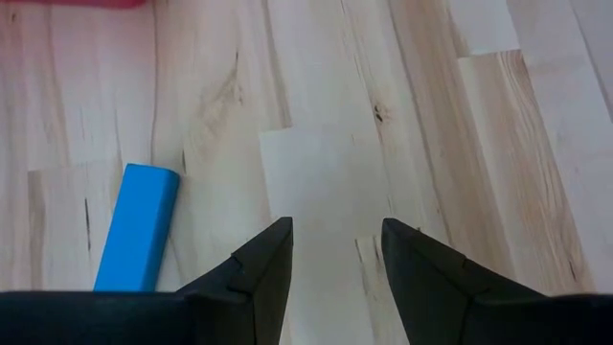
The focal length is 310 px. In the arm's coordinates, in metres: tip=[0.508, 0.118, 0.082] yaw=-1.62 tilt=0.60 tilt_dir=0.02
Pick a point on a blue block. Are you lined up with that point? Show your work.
Blue block: at (139, 230)
Where the gripper would land, going straight down: (333, 238)
Error right in the image ≈ -0.099 m
Error up in the image ≈ 0.002 m
Image right, in the arm's axes = (cos(yaw), sin(yaw)) = (cos(-1.62), sin(-1.62)) = (-0.049, -0.999)
Image up, in the arm's axes = (-sin(yaw), cos(yaw)) = (0.999, -0.049)
Move = error right × image right + error up × image up = -0.099 × (-0.049, -0.999) + 0.002 × (0.999, -0.049) = (0.007, 0.099) m
Goal = tip + move = (0.508, 0.118) + (0.007, 0.099) = (0.515, 0.217) m
Length of the move = √(0.007² + 0.099²) = 0.099 m
Lined up (within 0.02 m)? 0.099 ≥ 0.02, so no
